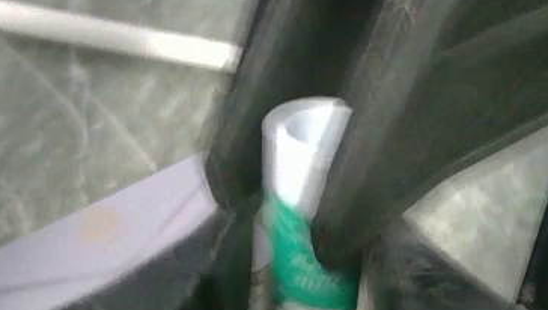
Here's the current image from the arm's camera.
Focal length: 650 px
The point at (446, 63) is how far from the camera?
0.096 m
Measure how far the point at (494, 309) and the point at (523, 303) are from each other.
0.543 m
What distance is the point at (494, 309) from the camera at?
0.079 m
Going by depth from the camera, is the point at (91, 250) the nearer one relative to the point at (384, 83)?
No
